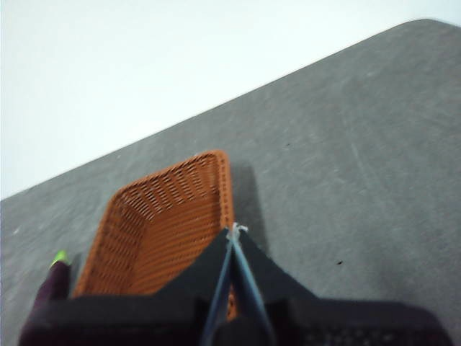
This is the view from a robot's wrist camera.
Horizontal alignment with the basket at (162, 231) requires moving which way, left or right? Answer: left
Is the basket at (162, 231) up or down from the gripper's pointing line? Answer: down
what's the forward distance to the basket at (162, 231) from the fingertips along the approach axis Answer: 282 mm
